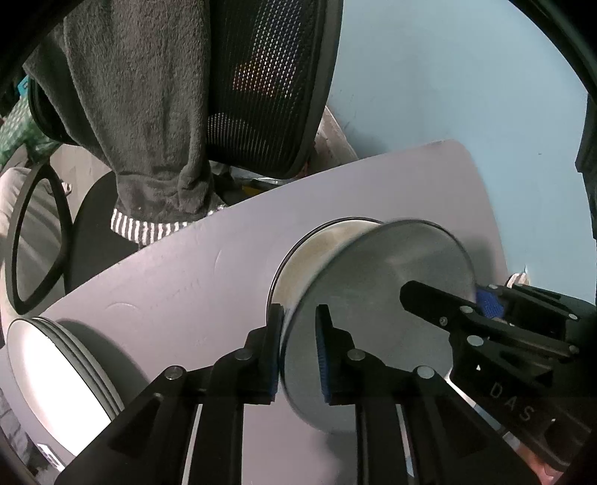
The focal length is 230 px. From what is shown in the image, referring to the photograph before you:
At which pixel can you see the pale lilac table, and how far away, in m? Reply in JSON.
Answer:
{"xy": [187, 284], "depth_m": 0.162}

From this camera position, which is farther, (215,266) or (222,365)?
(215,266)

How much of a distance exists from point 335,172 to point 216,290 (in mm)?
139

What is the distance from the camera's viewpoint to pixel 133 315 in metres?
0.15

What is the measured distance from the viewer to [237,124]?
0.23 meters

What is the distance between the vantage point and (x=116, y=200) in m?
0.32

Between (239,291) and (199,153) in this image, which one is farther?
(199,153)

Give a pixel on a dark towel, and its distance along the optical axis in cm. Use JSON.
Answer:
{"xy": [149, 112], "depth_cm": 18.8}

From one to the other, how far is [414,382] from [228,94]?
0.26 metres

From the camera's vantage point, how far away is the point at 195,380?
6.8 cm

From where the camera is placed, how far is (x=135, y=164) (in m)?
0.28

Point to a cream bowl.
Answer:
[321, 246]

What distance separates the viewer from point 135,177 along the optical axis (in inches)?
12.14

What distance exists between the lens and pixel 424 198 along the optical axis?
8.40 inches

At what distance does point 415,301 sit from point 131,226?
0.42 meters

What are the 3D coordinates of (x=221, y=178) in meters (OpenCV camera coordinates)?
(-0.139, -0.132, 0.382)

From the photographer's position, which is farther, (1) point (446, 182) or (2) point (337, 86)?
(2) point (337, 86)

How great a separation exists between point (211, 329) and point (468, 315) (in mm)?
172

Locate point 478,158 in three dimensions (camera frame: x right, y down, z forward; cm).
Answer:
(25.8, -13.5, 23.5)

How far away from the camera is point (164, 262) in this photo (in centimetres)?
15.9
